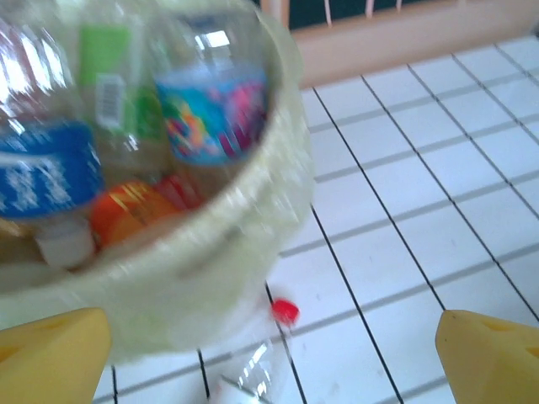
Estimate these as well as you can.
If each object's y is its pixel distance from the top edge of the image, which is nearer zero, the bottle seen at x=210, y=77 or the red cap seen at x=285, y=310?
the bottle
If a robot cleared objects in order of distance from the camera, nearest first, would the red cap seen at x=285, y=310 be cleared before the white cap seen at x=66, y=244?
no
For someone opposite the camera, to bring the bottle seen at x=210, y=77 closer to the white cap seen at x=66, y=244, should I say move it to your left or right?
right
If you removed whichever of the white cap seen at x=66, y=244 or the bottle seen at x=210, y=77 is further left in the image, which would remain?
the bottle
